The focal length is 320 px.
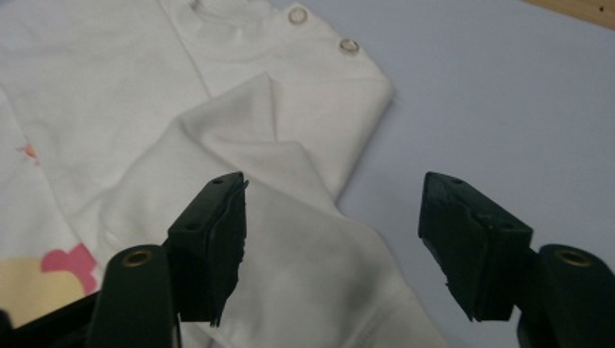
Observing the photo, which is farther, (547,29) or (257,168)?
(547,29)

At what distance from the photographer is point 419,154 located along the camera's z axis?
0.554ft

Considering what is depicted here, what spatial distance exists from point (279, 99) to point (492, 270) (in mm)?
144

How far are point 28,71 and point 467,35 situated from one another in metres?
0.284

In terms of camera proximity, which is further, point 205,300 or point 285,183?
point 285,183

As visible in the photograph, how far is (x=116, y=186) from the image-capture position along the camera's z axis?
0.512ft

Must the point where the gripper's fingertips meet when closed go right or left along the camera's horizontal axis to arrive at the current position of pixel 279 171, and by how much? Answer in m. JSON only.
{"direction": "left", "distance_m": 0.023}

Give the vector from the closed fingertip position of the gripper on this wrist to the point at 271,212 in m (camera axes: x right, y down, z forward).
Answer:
(-0.024, 0.008, 0.027)

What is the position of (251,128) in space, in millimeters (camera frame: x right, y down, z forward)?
(-30, -26, 174)

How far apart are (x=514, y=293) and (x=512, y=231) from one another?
1.4 cm

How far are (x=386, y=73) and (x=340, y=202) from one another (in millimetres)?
93

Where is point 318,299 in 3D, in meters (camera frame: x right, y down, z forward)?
(0.005, 0.049, 0.124)

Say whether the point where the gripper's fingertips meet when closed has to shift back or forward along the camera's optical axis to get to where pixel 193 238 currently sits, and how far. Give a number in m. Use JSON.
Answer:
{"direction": "back", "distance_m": 0.050}

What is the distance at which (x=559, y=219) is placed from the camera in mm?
152

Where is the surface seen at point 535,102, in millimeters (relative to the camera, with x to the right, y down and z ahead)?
(136, -43, 184)

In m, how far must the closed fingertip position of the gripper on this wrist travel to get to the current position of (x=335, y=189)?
0.047

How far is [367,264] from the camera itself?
0.463ft

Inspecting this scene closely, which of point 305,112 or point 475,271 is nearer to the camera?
point 475,271

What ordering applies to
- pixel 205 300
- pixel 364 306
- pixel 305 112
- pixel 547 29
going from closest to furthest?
pixel 205 300, pixel 364 306, pixel 305 112, pixel 547 29

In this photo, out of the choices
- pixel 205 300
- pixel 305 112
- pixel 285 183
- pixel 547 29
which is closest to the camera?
pixel 205 300

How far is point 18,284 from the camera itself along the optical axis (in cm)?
14.0

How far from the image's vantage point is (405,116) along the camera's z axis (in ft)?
0.593

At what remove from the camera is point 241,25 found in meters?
0.204

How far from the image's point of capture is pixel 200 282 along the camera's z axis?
0.063m

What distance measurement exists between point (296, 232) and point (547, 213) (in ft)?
0.406

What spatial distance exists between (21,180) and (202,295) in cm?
16.4

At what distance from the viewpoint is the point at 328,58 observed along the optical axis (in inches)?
7.32
